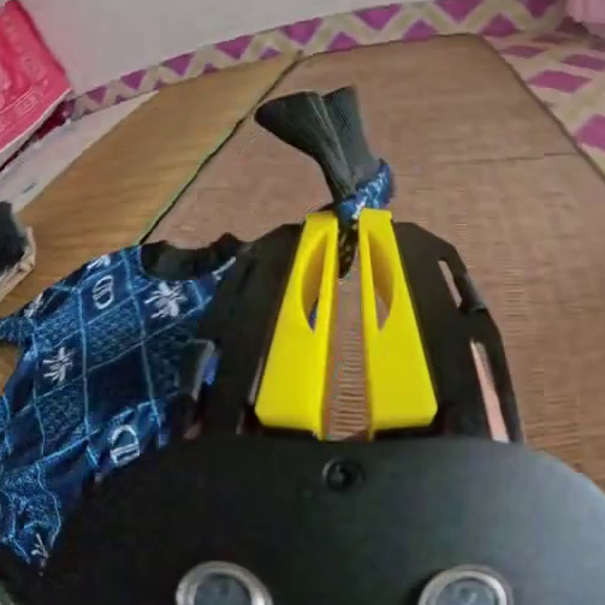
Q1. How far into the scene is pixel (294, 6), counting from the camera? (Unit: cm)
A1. 217.0

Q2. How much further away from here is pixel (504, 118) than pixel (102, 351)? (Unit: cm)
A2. 14.4

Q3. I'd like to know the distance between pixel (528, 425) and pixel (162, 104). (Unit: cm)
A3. 325.1

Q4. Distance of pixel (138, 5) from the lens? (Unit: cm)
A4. 236.8

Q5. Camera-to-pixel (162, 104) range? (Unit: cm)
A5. 252.8

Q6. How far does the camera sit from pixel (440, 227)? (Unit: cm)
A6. 85.3

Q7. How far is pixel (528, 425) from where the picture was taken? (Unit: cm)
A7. 51.5

